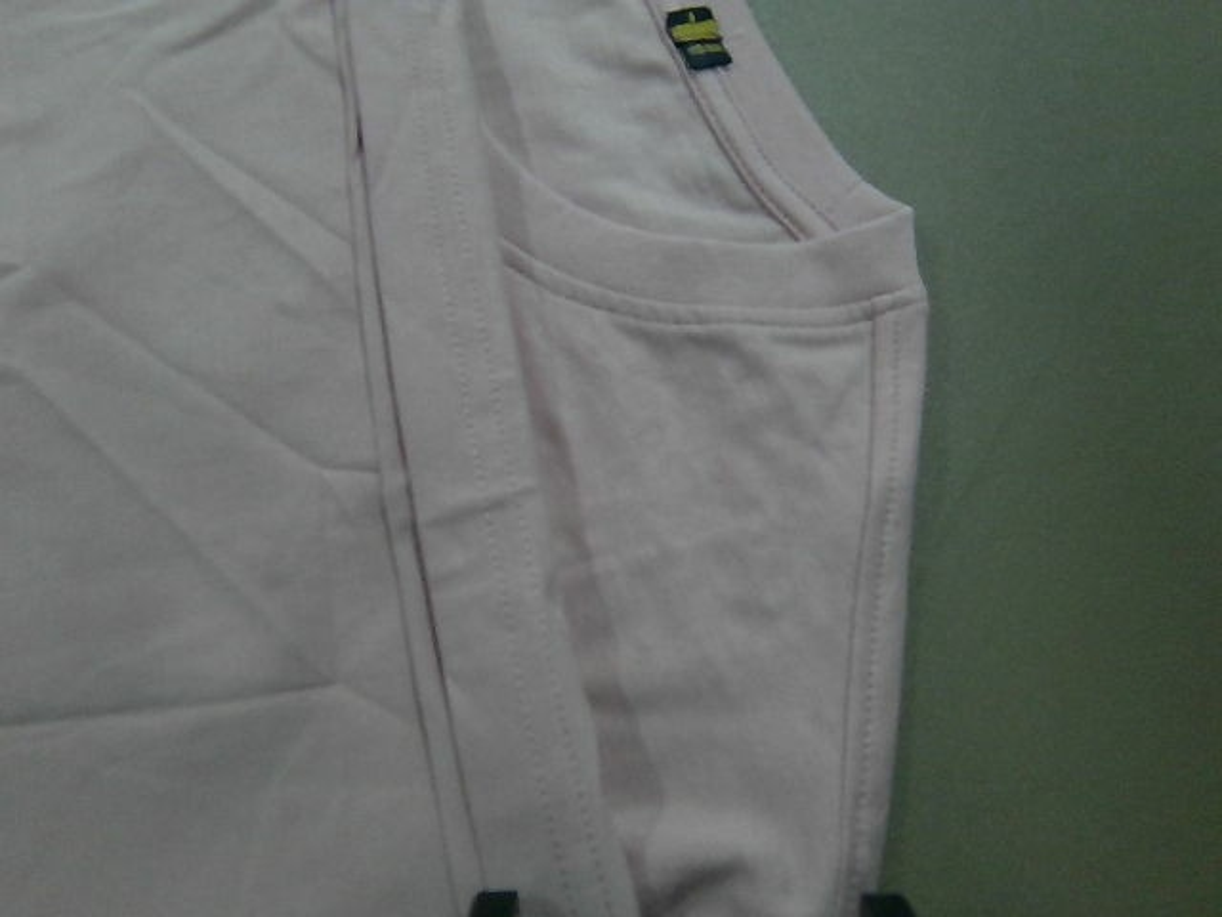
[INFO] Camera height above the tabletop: 17.0 cm
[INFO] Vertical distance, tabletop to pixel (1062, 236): 0.0 cm
